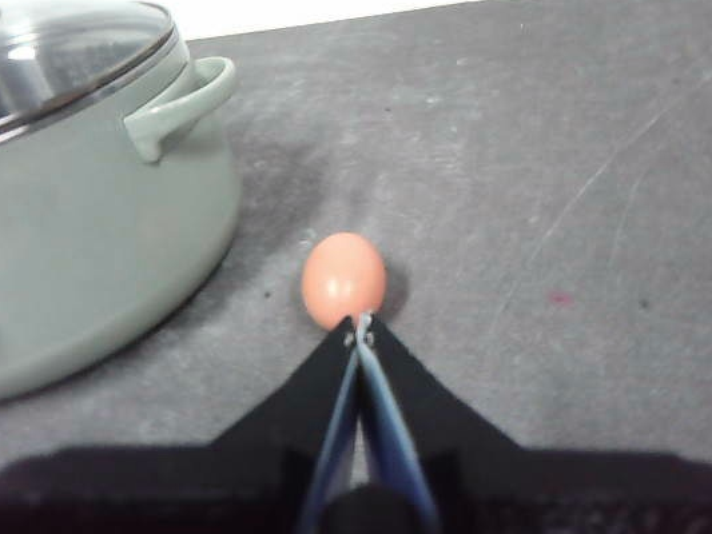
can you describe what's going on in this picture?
a gripper is reaching toward an orangey-brown egg on a scuffed grey surface. a pale green pot with a lid sits off to the left.

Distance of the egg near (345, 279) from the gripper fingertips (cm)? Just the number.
16

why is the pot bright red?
it isn't red, the pot is a pale greyish green.

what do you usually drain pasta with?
a colander

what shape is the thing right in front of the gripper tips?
it's a rounded oval.

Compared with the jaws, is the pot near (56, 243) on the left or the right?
left

